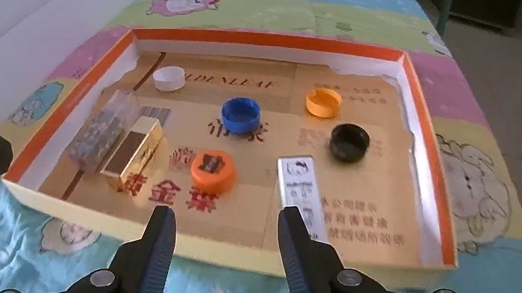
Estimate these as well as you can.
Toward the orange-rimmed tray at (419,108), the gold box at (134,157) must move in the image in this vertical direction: up.
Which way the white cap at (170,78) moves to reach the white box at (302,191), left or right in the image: right.
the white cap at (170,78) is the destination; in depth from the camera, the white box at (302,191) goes farther
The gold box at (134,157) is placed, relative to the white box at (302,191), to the left in this shot.
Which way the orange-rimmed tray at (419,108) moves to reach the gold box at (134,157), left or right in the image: left.
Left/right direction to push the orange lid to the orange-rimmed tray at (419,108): right.
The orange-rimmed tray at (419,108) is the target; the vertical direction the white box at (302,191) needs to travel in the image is up.
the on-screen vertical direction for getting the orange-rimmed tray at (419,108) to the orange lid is down
